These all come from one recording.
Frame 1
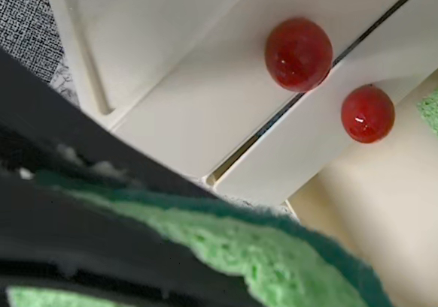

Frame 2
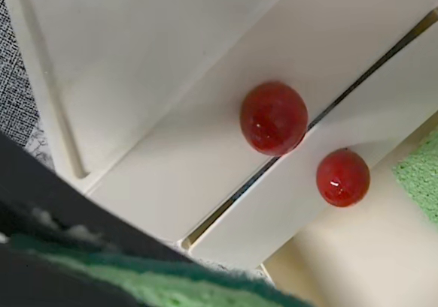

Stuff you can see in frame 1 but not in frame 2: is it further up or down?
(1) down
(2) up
(1) down
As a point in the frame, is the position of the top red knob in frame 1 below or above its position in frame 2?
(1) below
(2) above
(2) above
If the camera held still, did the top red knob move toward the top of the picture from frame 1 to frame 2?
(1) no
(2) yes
(1) no
